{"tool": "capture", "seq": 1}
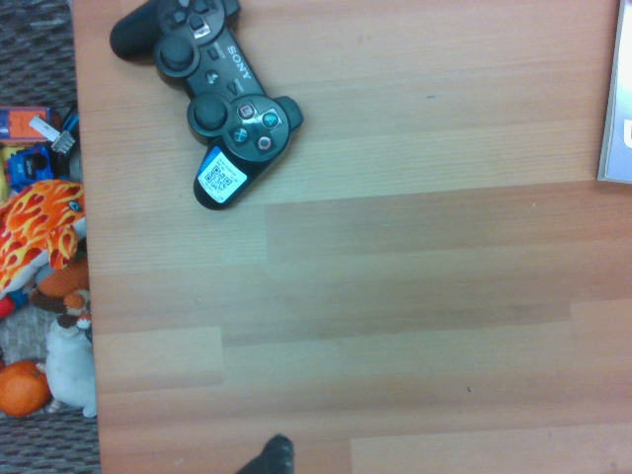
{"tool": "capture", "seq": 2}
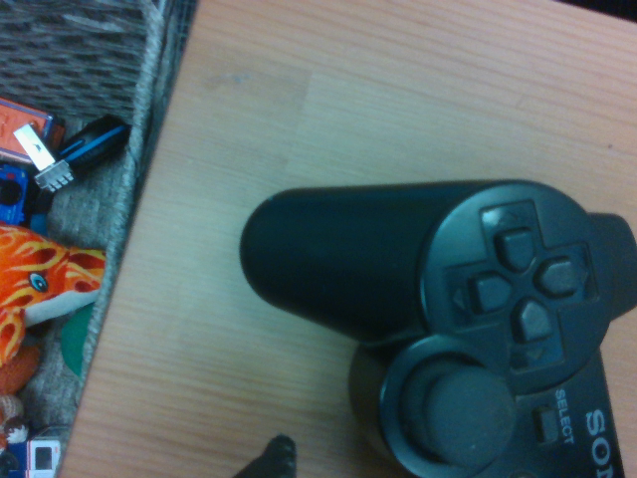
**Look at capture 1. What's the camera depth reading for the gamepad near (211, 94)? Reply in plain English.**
Looks like 15.6 inches.

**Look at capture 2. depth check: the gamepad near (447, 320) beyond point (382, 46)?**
no

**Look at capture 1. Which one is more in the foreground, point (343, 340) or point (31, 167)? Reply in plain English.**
Should be point (343, 340).

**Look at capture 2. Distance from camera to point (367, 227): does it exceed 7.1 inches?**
no

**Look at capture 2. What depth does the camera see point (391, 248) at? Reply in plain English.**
Estimated at 5.2 inches.

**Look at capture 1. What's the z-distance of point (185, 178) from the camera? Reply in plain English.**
Maybe 17.6 inches.

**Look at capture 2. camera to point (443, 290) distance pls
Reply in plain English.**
Approximately 4.9 inches.

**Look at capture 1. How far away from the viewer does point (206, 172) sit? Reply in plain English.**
Point (206, 172) sits about 16.3 inches away.

